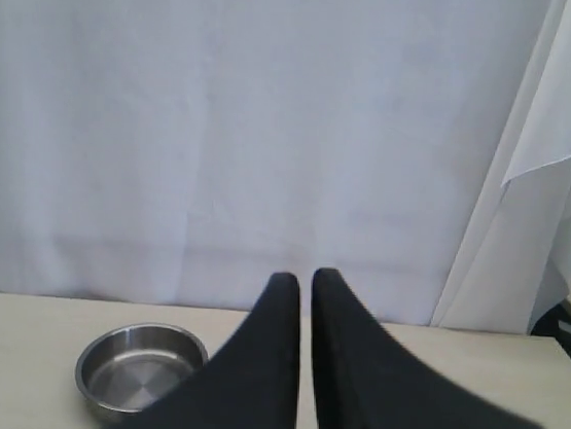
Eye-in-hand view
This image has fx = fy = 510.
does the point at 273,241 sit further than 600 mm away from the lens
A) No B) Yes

B) Yes

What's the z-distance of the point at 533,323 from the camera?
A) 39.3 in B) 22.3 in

A) 39.3 in

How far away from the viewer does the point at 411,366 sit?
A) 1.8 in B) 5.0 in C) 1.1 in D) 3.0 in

D) 3.0 in

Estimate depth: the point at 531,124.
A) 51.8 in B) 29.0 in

B) 29.0 in

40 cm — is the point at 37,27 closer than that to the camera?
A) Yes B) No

B) No

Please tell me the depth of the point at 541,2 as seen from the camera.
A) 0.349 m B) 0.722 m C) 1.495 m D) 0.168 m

B) 0.722 m

